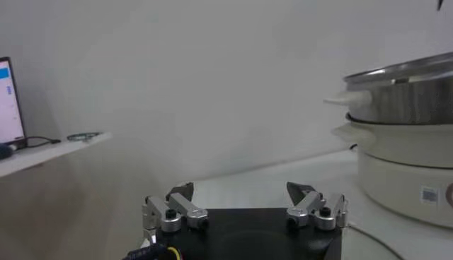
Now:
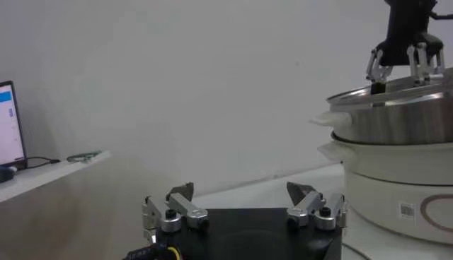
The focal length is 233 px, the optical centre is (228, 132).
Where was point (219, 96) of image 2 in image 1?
[226, 77]
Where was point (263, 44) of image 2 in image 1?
[274, 22]
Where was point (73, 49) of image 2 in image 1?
[73, 25]
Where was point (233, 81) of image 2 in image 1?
[241, 62]
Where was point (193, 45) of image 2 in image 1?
[199, 22]
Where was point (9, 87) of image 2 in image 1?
[6, 63]
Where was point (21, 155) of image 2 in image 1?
[21, 134]
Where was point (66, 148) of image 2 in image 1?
[67, 128]
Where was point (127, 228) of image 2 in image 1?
[130, 211]
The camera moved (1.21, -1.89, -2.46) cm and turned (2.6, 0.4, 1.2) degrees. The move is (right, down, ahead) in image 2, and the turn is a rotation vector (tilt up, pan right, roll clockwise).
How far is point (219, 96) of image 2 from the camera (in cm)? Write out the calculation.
Match in image 1: (226, 77)
Lens distortion: small
Corrected for the turn = (226, 77) rotated by (-2.6, -0.4, -1.2) degrees = (223, 88)
Shift in y = 88 - 96 = -8 px, too small to triangulate
Estimated depth ≈ 71.0 cm
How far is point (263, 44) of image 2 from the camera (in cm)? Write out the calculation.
Match in image 1: (274, 22)
Lens distortion: small
Corrected for the turn = (274, 22) rotated by (-2.6, -0.4, -1.2) degrees = (269, 34)
Shift in y = 34 - 44 = -10 px
Pixels from centre = 34 - 132 = -98 px
Depth = (focal length × move down - pixels from centre × move ahead) / shift = (233 × (-1.89) - (-98) × (-2.46)) / (-10) = (-440.37 - 241.08) / (-10) = -681.45 / (-10) = 68.1 cm
